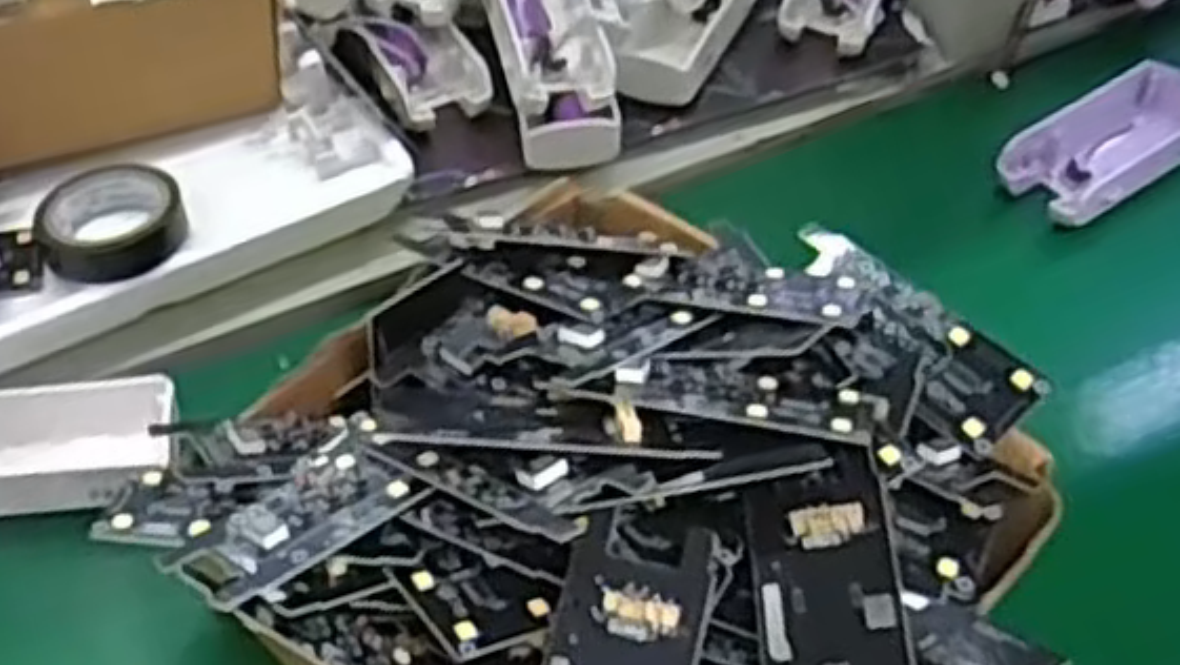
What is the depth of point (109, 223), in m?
0.571
